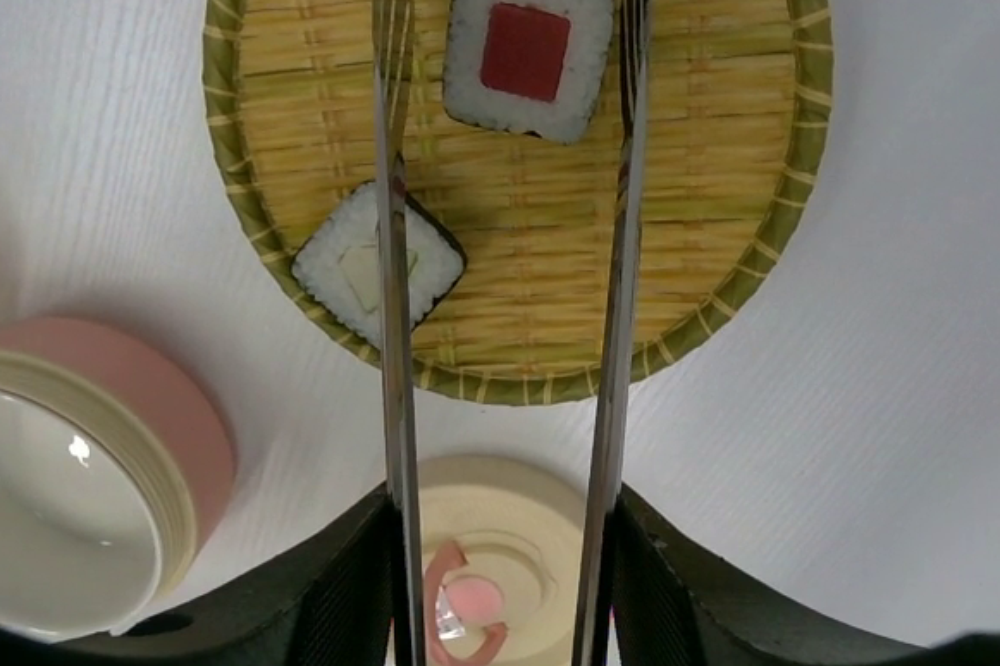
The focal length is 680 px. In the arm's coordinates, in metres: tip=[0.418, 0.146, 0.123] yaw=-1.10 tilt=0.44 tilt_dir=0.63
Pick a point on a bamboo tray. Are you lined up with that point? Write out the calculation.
Bamboo tray: at (742, 43)
Spot straight below the gripper: (522, 342)
Error right in the picture: about 0.059 m
Error up in the picture: about 0.092 m
Picture right, in the arm's axes = (cos(yaw), sin(yaw)) = (cos(-1.10), sin(-1.10)) = (0.454, -0.891)
Picture up, in the arm's axes = (-sin(yaw), cos(yaw)) = (0.891, 0.454)
Move = error right * picture right + error up * picture up = 0.059 * (0.454, -0.891) + 0.092 * (0.891, 0.454) = (0.109, -0.011) m
Goal = tip + move = (0.418, 0.146) + (0.109, -0.011) = (0.527, 0.135) m
Length of the move = sqrt(0.109^2 + (-0.011)^2) = 0.110 m
Lined up (within 0.02 m)? 0.110 >= 0.02, so no
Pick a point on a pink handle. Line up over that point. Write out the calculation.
Pink handle: at (451, 560)
Spot straight below the gripper: (522, 342)
Error right in the picture: about -0.028 m
Error up in the picture: about -0.096 m
Picture right, in the arm's axes = (cos(yaw), sin(yaw)) = (cos(-1.10), sin(-1.10)) = (0.454, -0.891)
Picture up, in the arm's axes = (-sin(yaw), cos(yaw)) = (0.891, 0.454)
Move = error right * picture right + error up * picture up = -0.028 * (0.454, -0.891) + (-0.096) * (0.891, 0.454) = (-0.098, -0.019) m
Goal = tip + move = (0.418, 0.146) + (-0.098, -0.019) = (0.320, 0.127) m
Length of the move = sqrt((-0.098)^2 + (-0.019)^2) = 0.100 m
Lined up before moving (within 0.02 m)? 0.100 >= 0.02, so no
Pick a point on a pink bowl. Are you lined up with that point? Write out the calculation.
Pink bowl: at (126, 370)
Spot straight below the gripper: (522, 342)
Error right in the picture: about -0.139 m
Error up in the picture: about -0.013 m
Picture right, in the arm's axes = (cos(yaw), sin(yaw)) = (cos(-1.10), sin(-1.10)) = (0.454, -0.891)
Picture up, in the arm's axes = (-sin(yaw), cos(yaw)) = (0.891, 0.454)
Move = error right * picture right + error up * picture up = -0.139 * (0.454, -0.891) + (-0.013) * (0.891, 0.454) = (-0.075, 0.118) m
Goal = tip + move = (0.418, 0.146) + (-0.075, 0.118) = (0.343, 0.264) m
Length of the move = sqrt((-0.075)^2 + 0.118^2) = 0.140 m
Lined up (within 0.02 m)? 0.140 >= 0.02, so no
